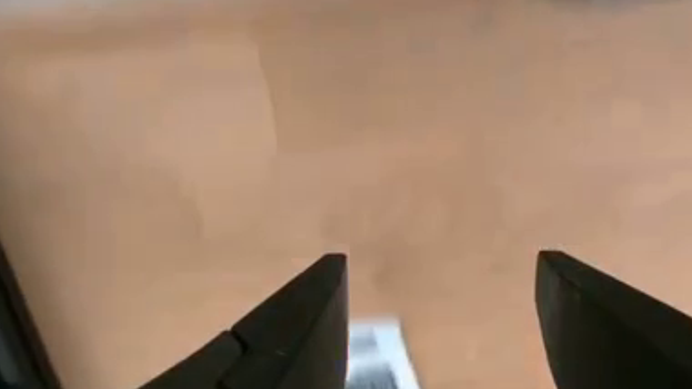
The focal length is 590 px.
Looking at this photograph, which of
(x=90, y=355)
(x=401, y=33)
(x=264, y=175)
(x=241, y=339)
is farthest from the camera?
(x=90, y=355)

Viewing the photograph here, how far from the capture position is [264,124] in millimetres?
224

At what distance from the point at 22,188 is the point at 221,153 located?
7.9 cm

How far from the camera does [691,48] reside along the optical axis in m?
0.210

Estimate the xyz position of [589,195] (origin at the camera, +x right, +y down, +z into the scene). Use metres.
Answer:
(0.099, 0.000, 0.235)

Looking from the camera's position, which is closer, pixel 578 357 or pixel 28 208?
pixel 578 357

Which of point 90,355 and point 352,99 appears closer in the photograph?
point 352,99

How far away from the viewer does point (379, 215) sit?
0.239 meters

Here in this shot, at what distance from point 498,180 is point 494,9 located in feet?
0.220

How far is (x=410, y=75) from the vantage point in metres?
0.216

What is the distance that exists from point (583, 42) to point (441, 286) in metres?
0.114

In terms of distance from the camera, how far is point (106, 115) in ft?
0.732

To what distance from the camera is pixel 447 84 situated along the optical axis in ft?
0.711

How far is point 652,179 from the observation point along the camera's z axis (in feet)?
0.760

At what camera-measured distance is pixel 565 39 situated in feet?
0.687

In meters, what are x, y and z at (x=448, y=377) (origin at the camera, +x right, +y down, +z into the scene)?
(0.048, 0.084, 0.273)

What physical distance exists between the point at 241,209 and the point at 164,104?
0.050 m

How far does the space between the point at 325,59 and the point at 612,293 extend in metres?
0.152

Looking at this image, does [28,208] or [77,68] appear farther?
[28,208]

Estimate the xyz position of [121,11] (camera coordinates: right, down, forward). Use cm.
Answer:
(-7.8, -6.4, 20.8)

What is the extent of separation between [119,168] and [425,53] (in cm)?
12.4

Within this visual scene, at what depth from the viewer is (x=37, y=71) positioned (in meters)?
0.217

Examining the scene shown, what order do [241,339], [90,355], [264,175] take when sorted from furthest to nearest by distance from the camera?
[90,355], [264,175], [241,339]
